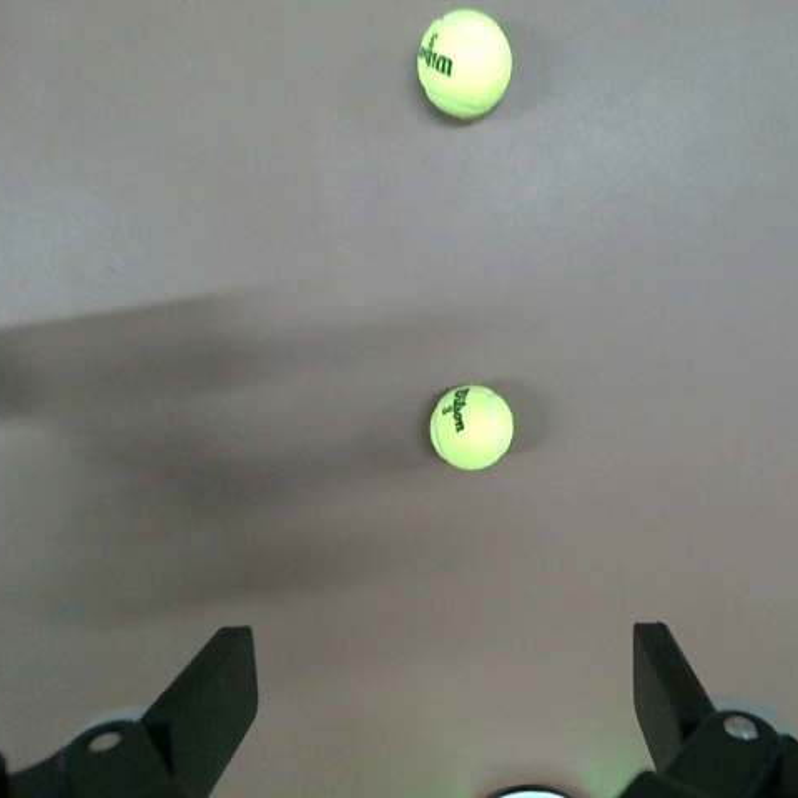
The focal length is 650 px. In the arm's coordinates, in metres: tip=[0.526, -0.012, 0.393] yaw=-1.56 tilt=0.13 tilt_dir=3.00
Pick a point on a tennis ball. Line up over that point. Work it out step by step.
Tennis ball: pixel (471, 416)
Going straight down, the gripper lands at: (479, 355)
Error right in the image ≈ -0.005 m
Error up in the image ≈ -0.039 m
Image right, in the arm's axes = (cos(yaw), sin(yaw)) = (cos(-1.56), sin(-1.56)) = (0.011, -1.000)
Image up, in the arm's axes = (-sin(yaw), cos(yaw)) = (1.000, 0.011)
Move = error right × image right + error up × image up = -0.005 × (0.011, -1.000) + (-0.039) × (1.000, 0.011) = (-0.039, 0.005) m
New position = tip + move = (0.526, -0.012) + (-0.039, 0.005) = (0.487, -0.007) m
Length of the move = √((-0.039)² + 0.005²) = 0.039 m
Already lined up (within 0.02 m)? 0.039 ≥ 0.02, so no
